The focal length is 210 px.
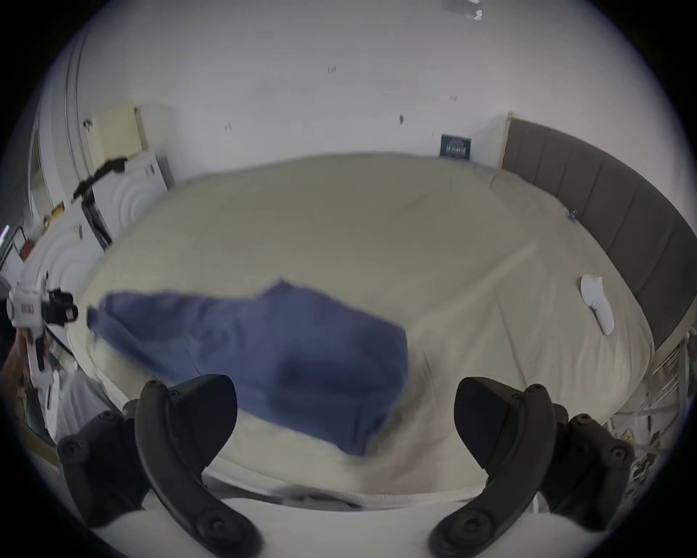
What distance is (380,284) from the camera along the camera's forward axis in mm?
288

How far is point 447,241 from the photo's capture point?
0.35m

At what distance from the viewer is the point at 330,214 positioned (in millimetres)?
429

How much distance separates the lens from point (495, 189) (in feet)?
1.74

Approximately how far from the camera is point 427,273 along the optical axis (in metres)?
0.30

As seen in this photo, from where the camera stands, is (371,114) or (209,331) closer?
(209,331)

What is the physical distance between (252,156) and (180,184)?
0.69m

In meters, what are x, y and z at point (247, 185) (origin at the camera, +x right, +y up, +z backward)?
(-0.383, 0.354, -0.666)

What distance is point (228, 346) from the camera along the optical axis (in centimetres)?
21.0

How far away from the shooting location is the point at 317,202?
476mm

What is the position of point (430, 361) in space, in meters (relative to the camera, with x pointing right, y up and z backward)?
(0.090, -0.091, -0.206)

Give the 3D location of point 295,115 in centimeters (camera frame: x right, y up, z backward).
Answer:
(-27.7, 85.7, -83.5)

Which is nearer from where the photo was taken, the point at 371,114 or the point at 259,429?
the point at 259,429

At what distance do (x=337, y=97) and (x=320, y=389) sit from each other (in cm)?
116.8

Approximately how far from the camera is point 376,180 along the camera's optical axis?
0.57 metres

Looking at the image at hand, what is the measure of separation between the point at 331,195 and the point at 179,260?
0.41m

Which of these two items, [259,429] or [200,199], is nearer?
[259,429]

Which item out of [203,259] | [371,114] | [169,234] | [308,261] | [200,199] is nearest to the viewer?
[308,261]

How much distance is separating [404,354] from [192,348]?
10.33 inches

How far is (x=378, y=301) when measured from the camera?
0.27 meters

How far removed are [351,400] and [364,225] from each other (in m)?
0.31

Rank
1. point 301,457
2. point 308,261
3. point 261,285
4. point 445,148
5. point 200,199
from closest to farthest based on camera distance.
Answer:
point 301,457 < point 261,285 < point 308,261 < point 200,199 < point 445,148

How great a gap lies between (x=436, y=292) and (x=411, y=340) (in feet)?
0.28
